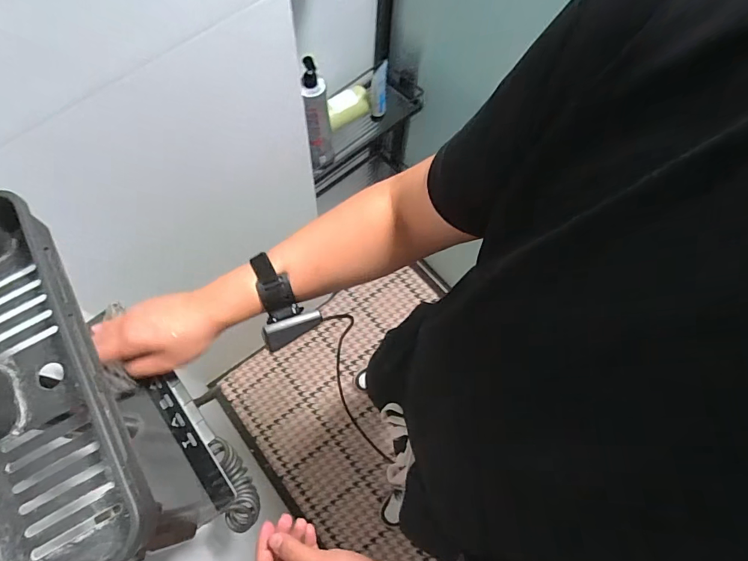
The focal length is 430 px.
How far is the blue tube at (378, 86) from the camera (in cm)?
105.9
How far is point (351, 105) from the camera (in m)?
1.08
